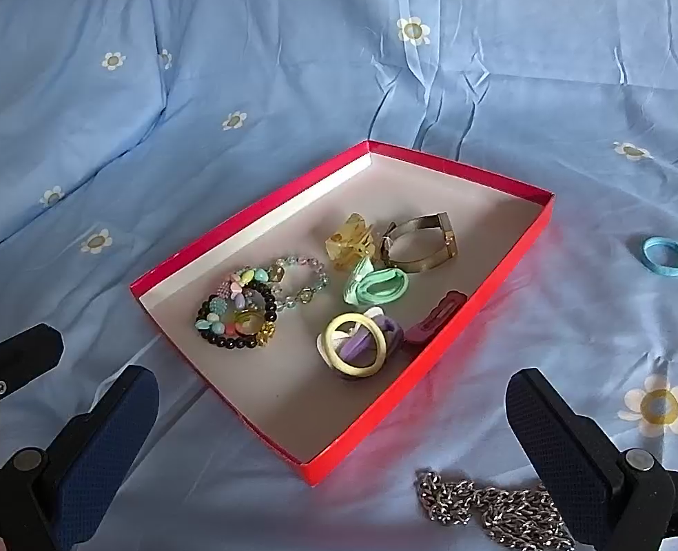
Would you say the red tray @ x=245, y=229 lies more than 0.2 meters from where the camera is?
yes
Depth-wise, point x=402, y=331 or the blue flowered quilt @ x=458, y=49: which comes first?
point x=402, y=331
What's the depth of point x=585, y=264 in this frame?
0.277 meters
